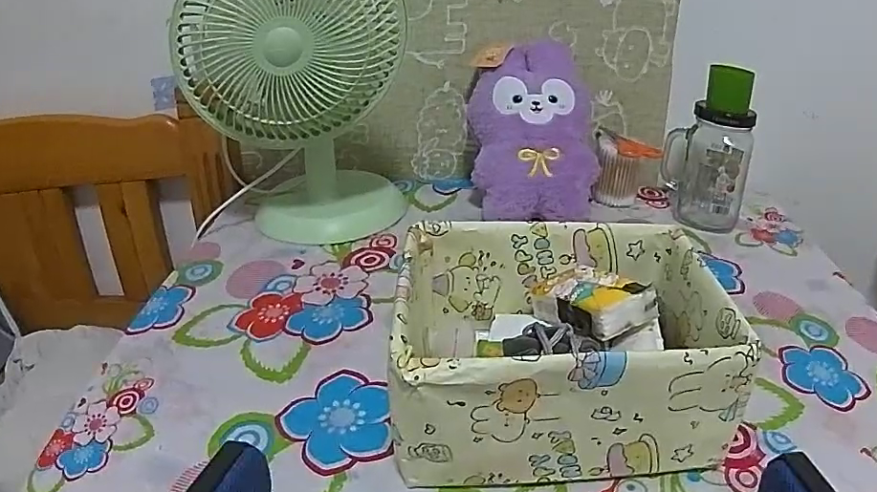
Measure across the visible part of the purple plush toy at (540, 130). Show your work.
True size ~ 12.7 cm
Opposite edges: (477, 136), (589, 127)
Size in the image = sqrt((589 - 477)**2 + (136 - 127)**2) = 112 px
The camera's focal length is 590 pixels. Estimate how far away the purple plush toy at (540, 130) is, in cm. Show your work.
Depth = focal length * true size / size in the image = 590 * 12.7 / 112 = 66.9 cm
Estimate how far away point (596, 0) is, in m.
0.664
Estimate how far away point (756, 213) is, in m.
0.719
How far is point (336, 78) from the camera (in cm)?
48.0
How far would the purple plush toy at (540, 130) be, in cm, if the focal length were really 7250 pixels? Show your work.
Depth = focal length * true size / size in the image = 7250 * 12.7 / 112 = 822.1 cm
